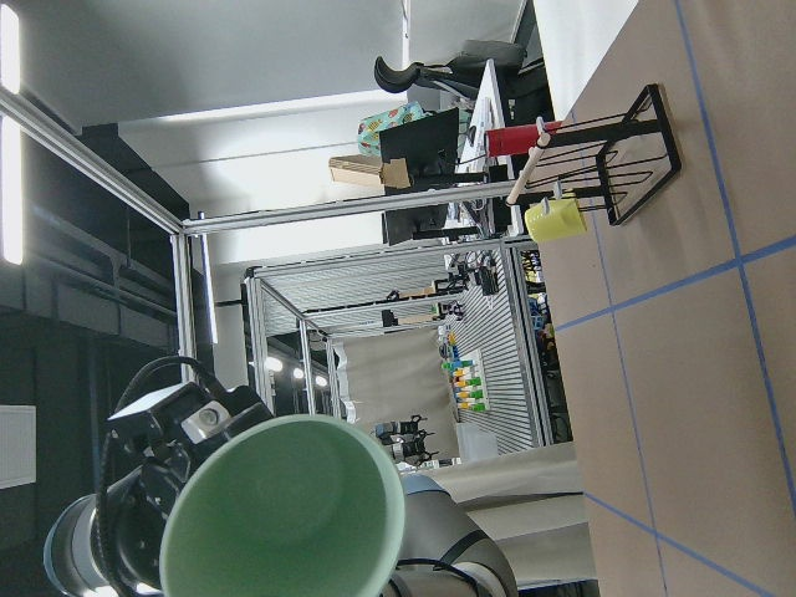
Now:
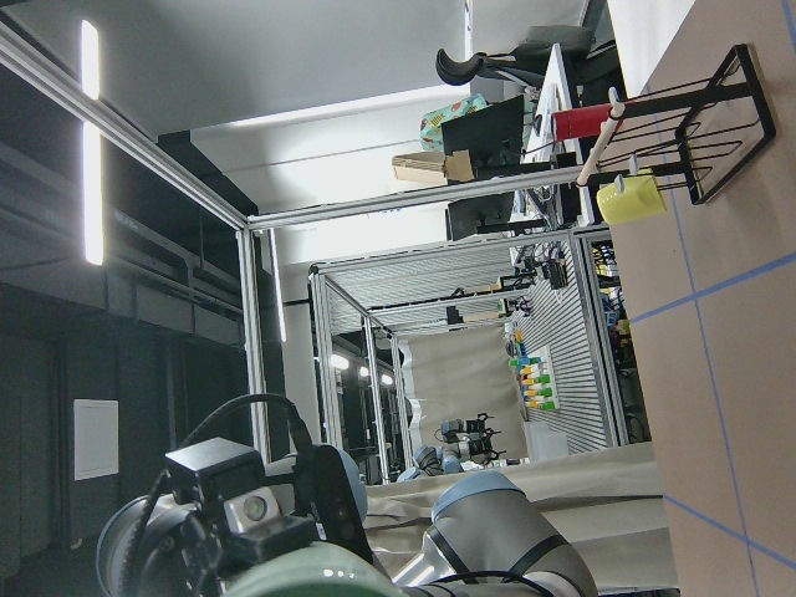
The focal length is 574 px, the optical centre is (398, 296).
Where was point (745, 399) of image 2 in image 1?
[654, 404]
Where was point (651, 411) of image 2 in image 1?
[572, 412]
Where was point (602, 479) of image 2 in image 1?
[528, 477]
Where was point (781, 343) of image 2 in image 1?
[684, 355]
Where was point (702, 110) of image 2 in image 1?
[618, 140]
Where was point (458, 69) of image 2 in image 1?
[396, 77]
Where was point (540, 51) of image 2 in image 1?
[475, 64]
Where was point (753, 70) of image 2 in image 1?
[662, 108]
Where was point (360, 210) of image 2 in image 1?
[299, 217]
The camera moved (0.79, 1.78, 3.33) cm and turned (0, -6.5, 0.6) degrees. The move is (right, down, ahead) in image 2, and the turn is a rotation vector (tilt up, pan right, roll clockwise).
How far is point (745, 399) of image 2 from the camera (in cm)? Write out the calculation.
Same point in image 1: (654, 404)
Lens distortion: small
Corrected for the turn = (654, 404) rotated by (0, 6.5, -0.6) degrees = (738, 407)
Shift in y = 407 - 399 = 8 px, too small to triangulate
Depth ≈ 84.8 cm
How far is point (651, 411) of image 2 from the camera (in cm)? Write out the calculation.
Same point in image 1: (572, 412)
Lens distortion: small
Corrected for the turn = (572, 412) rotated by (0, 6.5, -0.6) degrees = (647, 415)
Shift in x = 647 - 651 = -4 px, too small to triangulate
Depth ≈ 129.0 cm
